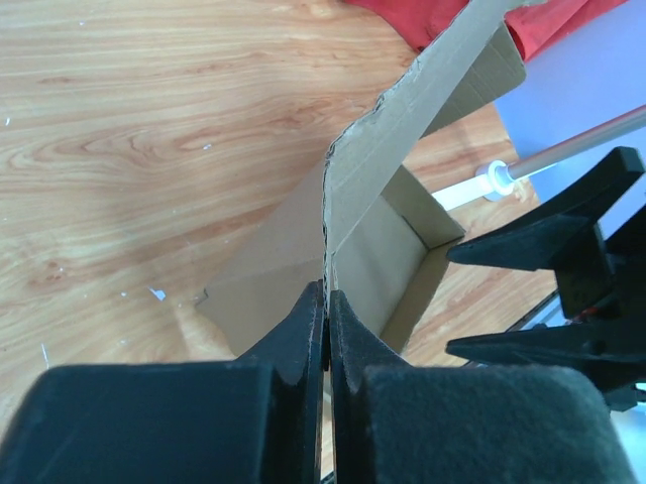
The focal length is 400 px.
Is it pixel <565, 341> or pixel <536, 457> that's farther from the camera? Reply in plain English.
Pixel <565, 341> is more distant.
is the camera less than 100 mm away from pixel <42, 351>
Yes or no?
No.
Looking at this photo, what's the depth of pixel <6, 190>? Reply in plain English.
It's about 316 mm away.
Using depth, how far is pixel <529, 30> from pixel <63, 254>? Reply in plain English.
About 625 mm.
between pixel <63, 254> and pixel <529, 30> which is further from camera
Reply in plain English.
Farther: pixel <529, 30>
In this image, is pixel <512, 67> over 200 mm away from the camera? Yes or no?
Yes.
